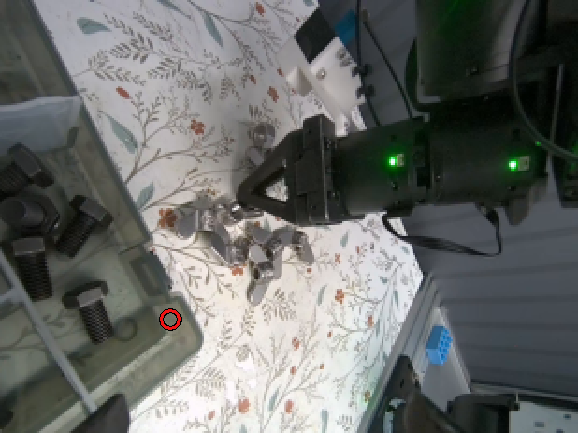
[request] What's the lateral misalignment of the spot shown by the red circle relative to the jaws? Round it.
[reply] Left: 7 cm
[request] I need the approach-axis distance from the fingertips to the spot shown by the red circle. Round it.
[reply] ~10 cm
